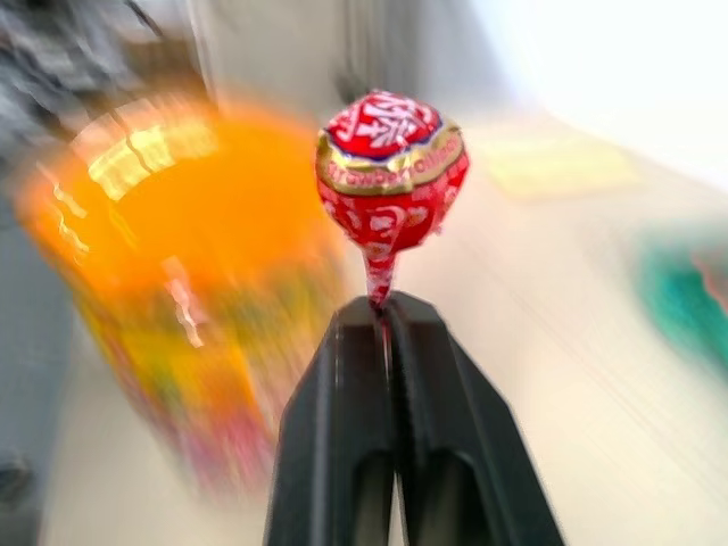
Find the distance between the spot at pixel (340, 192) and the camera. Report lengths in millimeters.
78 mm
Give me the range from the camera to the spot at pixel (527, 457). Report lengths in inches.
2.3 in
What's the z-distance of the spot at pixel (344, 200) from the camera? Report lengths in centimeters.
7.9 cm
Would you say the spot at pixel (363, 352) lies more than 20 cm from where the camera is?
No
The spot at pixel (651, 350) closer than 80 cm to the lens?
Yes
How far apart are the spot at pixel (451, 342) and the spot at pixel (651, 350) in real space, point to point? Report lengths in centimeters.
35.0 cm
